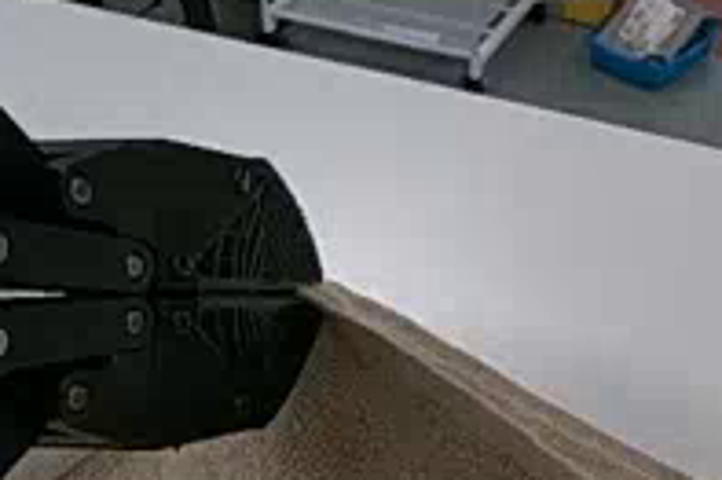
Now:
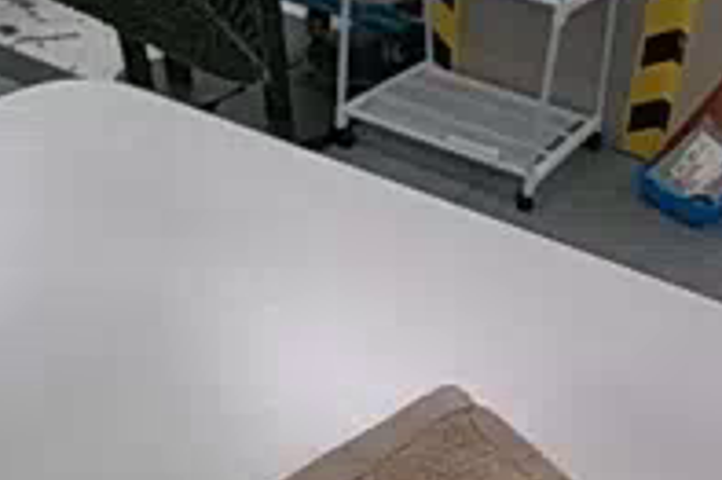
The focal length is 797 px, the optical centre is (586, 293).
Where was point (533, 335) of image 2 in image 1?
[478, 193]
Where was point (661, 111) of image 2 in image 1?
out of view
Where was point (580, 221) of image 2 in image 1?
[533, 98]
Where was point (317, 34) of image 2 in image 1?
out of view
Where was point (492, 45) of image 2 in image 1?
out of view
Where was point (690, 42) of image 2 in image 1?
out of view
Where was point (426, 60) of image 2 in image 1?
out of view
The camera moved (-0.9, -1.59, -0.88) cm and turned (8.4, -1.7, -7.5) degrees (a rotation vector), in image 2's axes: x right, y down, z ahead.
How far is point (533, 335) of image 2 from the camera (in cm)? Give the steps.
Same point in image 1: (478, 193)
Lens distortion: small
Corrected for the turn = (478, 193) rotated by (-8.4, 1.7, 7.5) degrees = (509, 299)
Disparity in y = 299 - 335 = -36 px
Pixels from centre = 299 - 293 = 6 px
Depth = (focal length * move down - pixels from centre * move ahead) / disparity = (797 * (-1.59) - 6 * (-0.88)) / (-36) = (-1267.23 - (-5.28)) / (-36) = -1261.95 / (-36) = 35.1 cm
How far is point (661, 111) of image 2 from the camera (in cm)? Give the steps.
Same point in image 1: out of view, so can't triangulate
Estimated depth: about 210.1 cm
